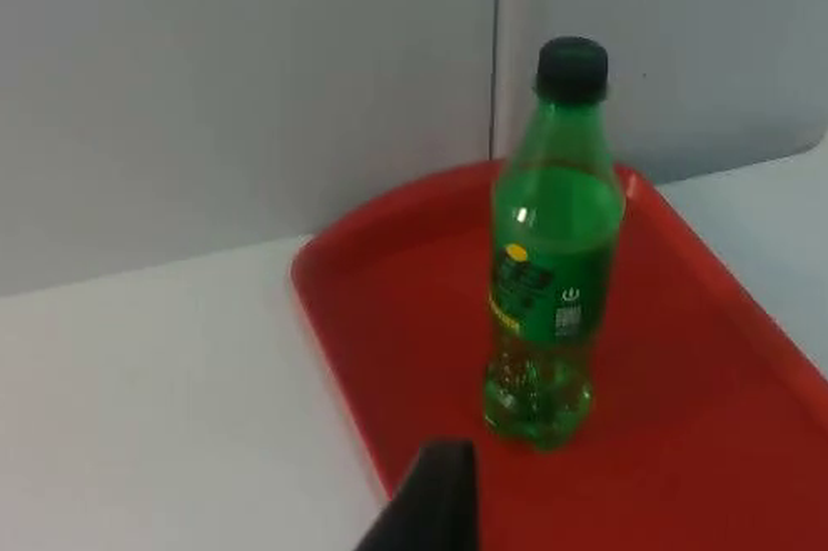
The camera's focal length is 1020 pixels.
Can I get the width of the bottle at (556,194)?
around 0.056 m
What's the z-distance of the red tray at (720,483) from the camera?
around 0.552 m
